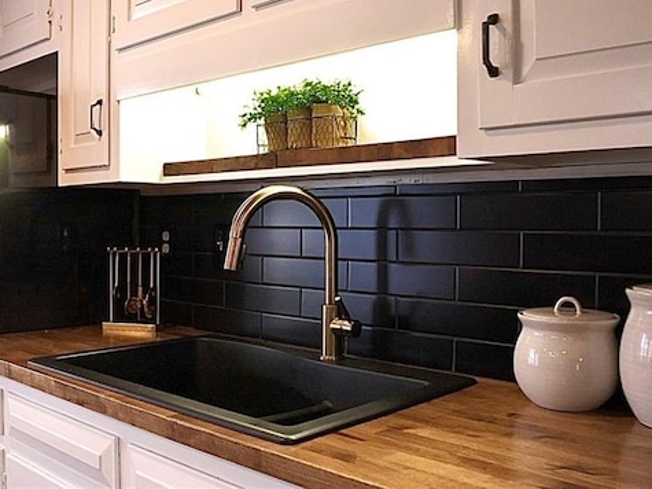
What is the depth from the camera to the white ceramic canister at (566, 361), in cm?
126.0
